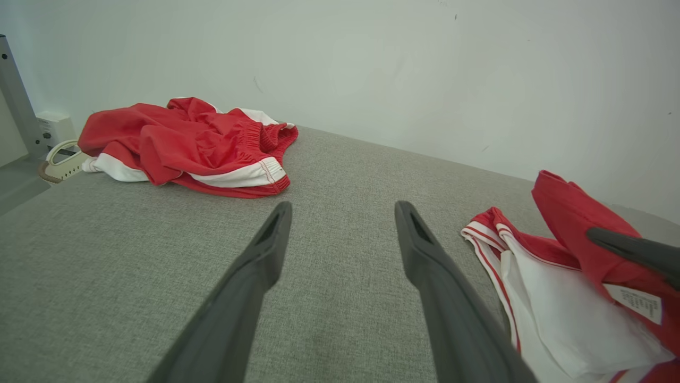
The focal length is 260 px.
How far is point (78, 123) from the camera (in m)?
0.685
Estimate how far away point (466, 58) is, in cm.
52.5
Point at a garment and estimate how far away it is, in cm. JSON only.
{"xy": [189, 145], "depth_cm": 24.8}
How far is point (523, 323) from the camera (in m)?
0.188
